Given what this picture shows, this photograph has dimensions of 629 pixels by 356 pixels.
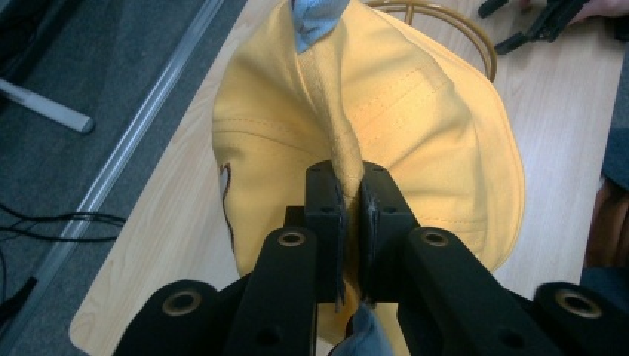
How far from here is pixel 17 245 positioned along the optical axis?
119.6cm

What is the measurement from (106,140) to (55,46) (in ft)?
1.981

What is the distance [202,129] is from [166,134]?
83.8 cm

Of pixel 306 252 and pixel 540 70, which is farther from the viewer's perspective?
pixel 540 70

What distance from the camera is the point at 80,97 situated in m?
1.362

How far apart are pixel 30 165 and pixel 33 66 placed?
50.0 cm

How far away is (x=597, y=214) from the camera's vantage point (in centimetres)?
44.6

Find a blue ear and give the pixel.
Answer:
(315,18)

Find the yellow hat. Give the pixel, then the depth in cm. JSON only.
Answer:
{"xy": [414, 126], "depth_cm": 13.6}

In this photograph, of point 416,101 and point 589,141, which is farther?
point 589,141

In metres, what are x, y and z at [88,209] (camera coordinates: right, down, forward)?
(-0.847, 0.118, 1.197)

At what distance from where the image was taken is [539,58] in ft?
1.564

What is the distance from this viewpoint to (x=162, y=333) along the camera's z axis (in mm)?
51

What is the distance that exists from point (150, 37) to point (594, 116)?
1.563 m

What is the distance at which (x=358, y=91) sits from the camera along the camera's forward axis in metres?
0.136

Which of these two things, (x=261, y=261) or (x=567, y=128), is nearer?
(x=261, y=261)

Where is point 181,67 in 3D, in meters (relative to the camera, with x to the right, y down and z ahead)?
(-0.554, -0.463, 1.338)

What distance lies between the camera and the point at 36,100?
4.399ft

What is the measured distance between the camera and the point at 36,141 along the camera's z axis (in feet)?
4.343
